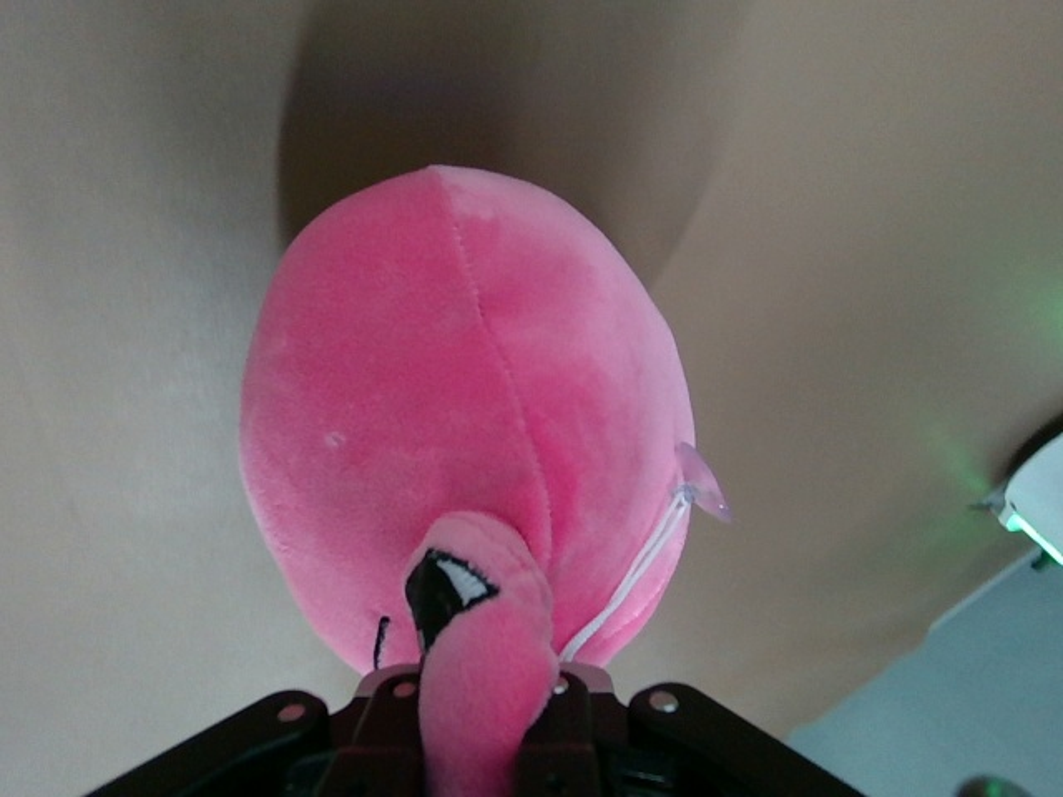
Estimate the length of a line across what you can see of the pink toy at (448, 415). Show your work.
Physical size ≈ 13.0 cm
Edge pixels: (312, 223), (615, 651)
Size in pixels = √((615 - 312)² + (651 - 223)²) = 524 px
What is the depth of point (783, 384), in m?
0.373
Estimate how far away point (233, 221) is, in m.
0.224
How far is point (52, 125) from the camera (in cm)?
19.0
